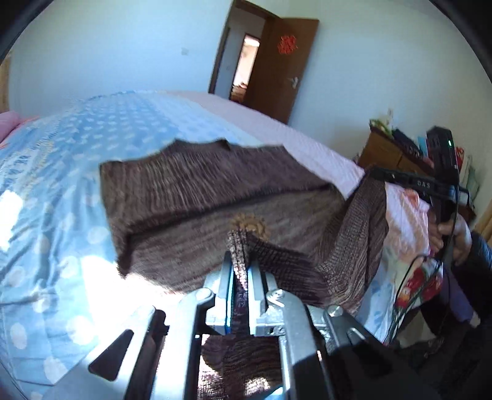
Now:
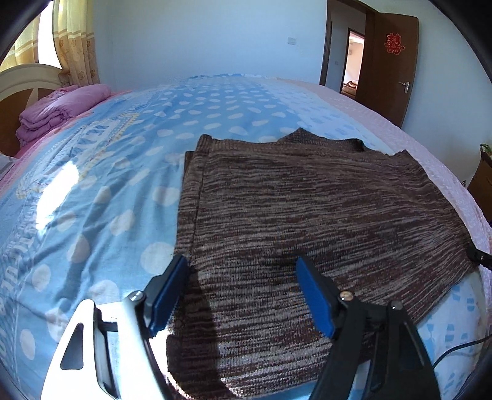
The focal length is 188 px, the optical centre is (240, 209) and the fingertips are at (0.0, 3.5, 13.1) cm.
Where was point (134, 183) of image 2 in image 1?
[67, 196]
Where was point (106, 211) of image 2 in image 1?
[54, 218]
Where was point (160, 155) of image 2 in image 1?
[80, 175]
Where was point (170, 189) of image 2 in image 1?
[93, 196]
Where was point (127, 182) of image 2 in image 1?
[62, 197]
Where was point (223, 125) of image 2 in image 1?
[120, 145]
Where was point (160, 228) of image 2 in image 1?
[92, 219]
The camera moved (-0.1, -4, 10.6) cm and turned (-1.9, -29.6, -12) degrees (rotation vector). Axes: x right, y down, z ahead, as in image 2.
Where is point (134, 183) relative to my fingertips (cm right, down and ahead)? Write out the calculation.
Same point in image 1: (67, 196)
Lens distortion: too large to triangulate
Estimated depth ~ 19.3 cm
Right of the camera ~ -12.4 cm
Down from the camera ~ -3.1 cm
From the fingertips = (right, down, depth) - fingertips = (-12.4, -3.1, 19.3) - (0.0, 3.5, 13.1) = (-12.4, -6.6, 6.2) cm
Is that point where the fingertips would close? no
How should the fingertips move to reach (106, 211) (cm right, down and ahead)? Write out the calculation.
Same point in image 1: (54, 218)
Lens distortion: too large to triangulate
Estimated depth ~ 15.9 cm
Right of the camera ~ -13.8 cm
Down from the camera ~ 0.2 cm
From the fingertips = (right, down, depth) - fingertips = (-13.8, 0.2, 15.9) - (0.0, 3.5, 13.1) = (-13.8, -3.3, 2.8) cm
Is that point where the fingertips would close? no
